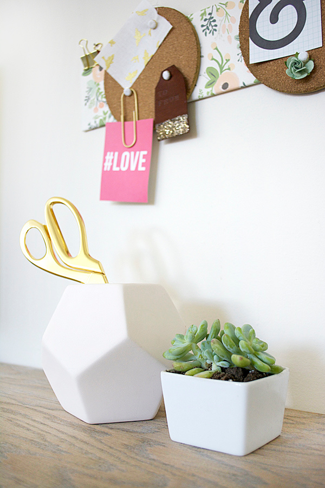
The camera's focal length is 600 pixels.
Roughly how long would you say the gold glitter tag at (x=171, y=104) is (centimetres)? Roughly 7.9 centimetres
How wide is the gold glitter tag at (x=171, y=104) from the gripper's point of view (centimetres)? Roughly 3.5 centimetres
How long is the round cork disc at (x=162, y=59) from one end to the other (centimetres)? Roughly 13.1 centimetres
